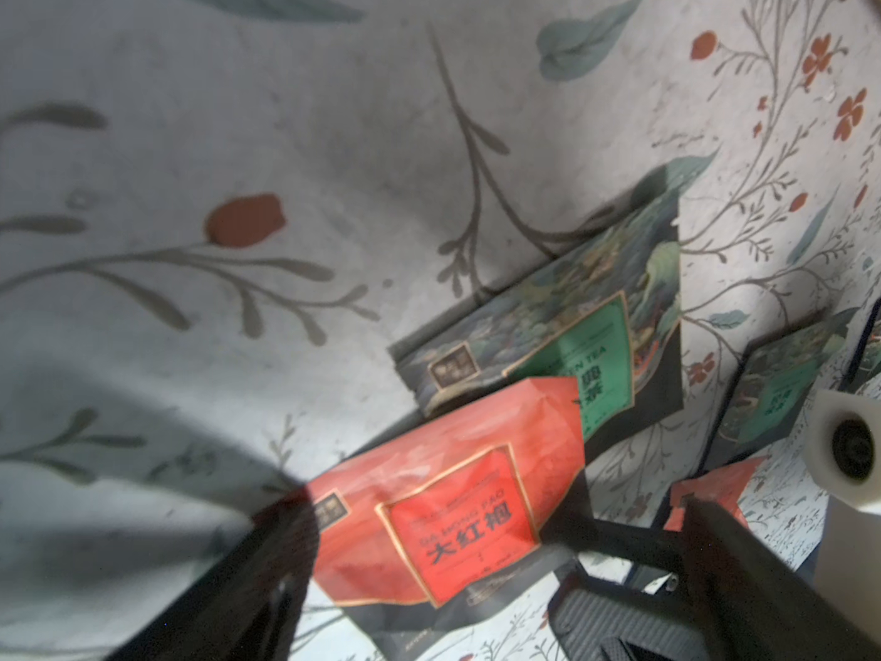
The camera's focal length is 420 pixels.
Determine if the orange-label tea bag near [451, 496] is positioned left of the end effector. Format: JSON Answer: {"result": true}
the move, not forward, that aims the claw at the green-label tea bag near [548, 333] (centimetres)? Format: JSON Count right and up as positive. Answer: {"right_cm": 1.4, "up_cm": 3.0}
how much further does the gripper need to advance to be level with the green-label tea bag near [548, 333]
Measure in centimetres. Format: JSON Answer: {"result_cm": 2.7}
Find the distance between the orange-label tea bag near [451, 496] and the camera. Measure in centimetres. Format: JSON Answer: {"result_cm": 11.3}
